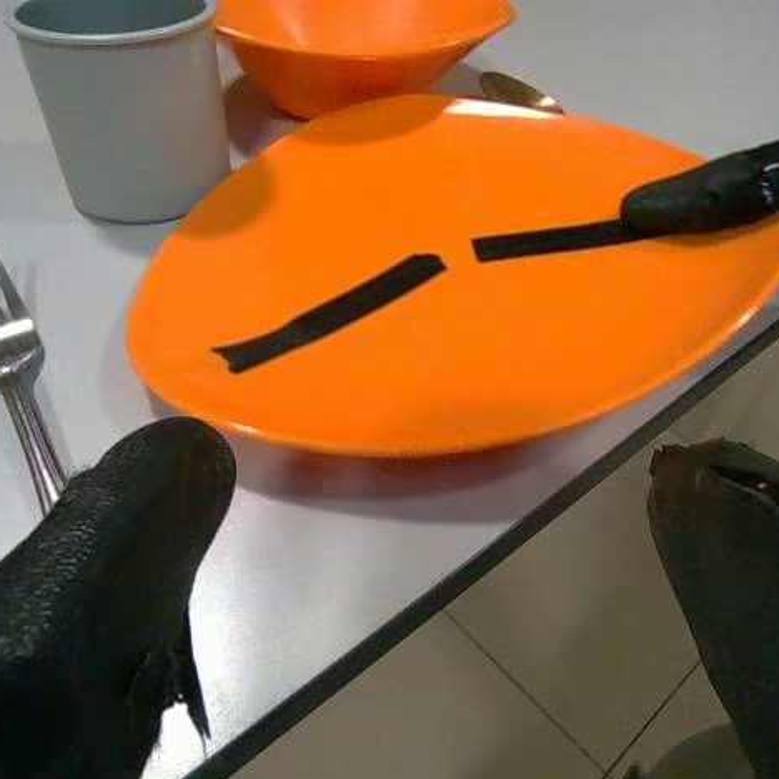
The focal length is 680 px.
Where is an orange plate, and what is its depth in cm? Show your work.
Position in the image: (506, 350)
Endpoints: (161, 247), (748, 317)
Apparent span = sqrt((748 - 161)**2 + (317 - 247)**2) = 591 px
True span ~ 21.6 cm
Depth = focal length * true span / apparent span = 680 * 21.6 / 591 = 24.9 cm
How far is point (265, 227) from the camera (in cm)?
29.4
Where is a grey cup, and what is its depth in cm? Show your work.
Position in the image: (122, 70)
Endpoints: (43, 115), (220, 98)
Apparent span = sqrt((220 - 43)**2 + (115 - 98)**2) = 178 px
True span ~ 7.6 cm
Depth = focal length * true span / apparent span = 680 * 7.6 / 178 = 29.0 cm
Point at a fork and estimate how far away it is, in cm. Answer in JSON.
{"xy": [0, 348], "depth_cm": 24.8}
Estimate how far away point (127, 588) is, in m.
0.067
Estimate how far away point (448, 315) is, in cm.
25.6
